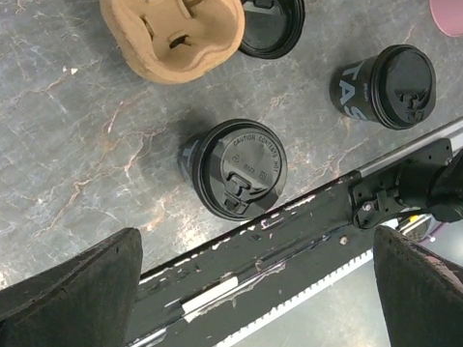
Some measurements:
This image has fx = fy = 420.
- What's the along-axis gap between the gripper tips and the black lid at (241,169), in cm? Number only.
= 15.9
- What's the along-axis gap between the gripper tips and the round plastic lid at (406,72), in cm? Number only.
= 28.6
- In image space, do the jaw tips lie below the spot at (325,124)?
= yes
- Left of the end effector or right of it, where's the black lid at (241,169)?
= left
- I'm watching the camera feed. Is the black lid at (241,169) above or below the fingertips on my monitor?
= above
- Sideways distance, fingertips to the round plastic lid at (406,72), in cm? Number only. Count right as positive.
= +15.6
